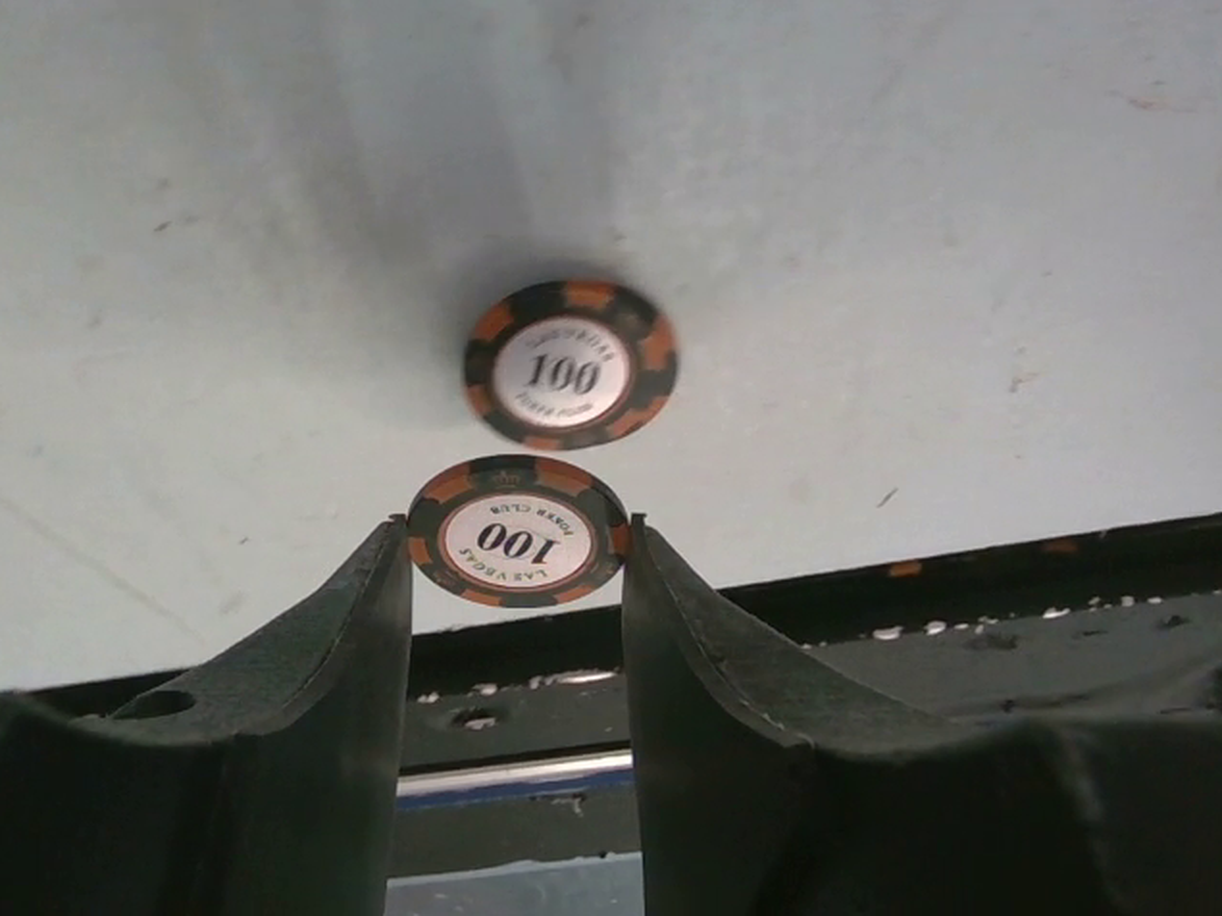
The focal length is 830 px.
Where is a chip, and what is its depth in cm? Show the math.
Position in the image: (570, 353)
Edges: (464, 365), (676, 365)
Size in pixels = 676 - 464 = 212 px
Real size: about 4.2 cm
Distance from the camera = focal length * real size / size in pixels = 830 * 4.2 / 212 = 16.4 cm
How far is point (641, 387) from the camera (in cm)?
16.8
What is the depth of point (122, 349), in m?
0.16
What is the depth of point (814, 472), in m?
0.20
